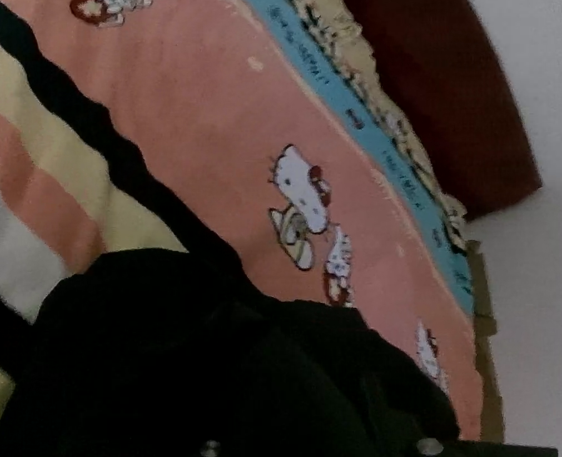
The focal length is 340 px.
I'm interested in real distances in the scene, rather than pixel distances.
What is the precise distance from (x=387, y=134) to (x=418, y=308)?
59.1 centimetres

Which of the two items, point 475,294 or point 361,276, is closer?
point 361,276

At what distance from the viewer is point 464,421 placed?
77.1 cm

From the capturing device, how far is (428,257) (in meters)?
1.022

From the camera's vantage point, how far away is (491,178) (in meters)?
1.415

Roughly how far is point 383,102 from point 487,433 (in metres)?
1.239

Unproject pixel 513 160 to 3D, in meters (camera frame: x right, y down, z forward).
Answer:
(1.074, -0.376, 1.335)

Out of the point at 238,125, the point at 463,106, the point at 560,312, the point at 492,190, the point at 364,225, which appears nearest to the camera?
the point at 238,125

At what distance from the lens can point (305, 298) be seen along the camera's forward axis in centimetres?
44.7

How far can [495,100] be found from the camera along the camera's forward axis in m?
1.198

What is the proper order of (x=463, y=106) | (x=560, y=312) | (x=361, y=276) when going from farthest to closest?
(x=463, y=106)
(x=560, y=312)
(x=361, y=276)

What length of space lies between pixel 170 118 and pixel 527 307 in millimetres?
1365

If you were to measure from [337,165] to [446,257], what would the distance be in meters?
0.763

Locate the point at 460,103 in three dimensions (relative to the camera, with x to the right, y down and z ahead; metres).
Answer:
(0.730, -0.567, 1.245)

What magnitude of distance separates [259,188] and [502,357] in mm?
1136

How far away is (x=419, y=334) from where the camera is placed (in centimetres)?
74.8

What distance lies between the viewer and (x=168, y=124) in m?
0.334

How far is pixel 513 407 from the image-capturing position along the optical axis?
83.5 cm

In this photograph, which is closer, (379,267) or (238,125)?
(238,125)

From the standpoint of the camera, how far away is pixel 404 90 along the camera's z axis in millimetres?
1262

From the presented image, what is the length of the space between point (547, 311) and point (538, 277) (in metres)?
0.179

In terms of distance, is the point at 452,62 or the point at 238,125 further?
the point at 452,62

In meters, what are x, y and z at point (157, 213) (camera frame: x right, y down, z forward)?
(-0.104, -0.015, 0.278)
